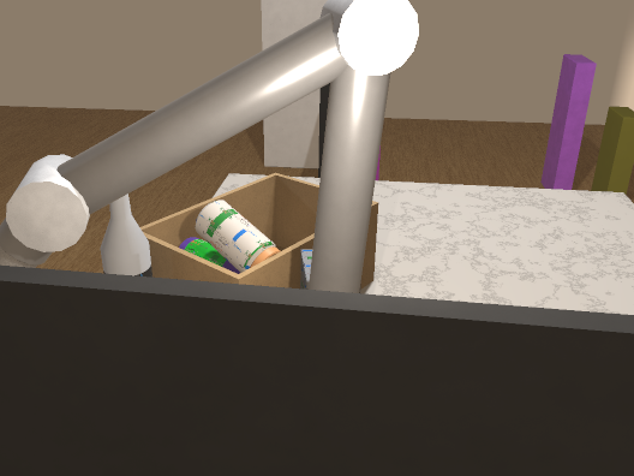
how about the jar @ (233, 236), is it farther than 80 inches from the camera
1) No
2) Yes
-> 1
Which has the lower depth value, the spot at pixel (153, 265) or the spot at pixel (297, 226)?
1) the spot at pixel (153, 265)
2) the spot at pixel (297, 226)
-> 1
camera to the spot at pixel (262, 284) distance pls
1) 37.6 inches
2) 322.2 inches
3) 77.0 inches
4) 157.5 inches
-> 1
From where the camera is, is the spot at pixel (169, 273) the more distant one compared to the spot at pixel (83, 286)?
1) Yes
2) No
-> 1
